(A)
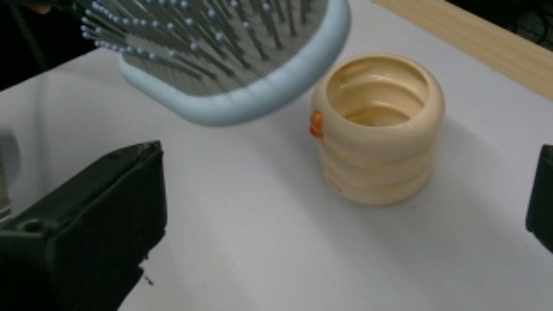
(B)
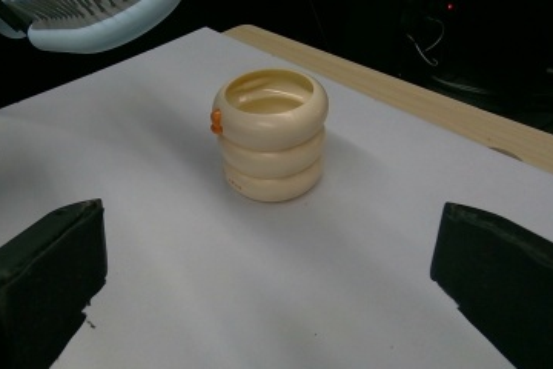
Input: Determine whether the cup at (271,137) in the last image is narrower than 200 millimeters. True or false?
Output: true
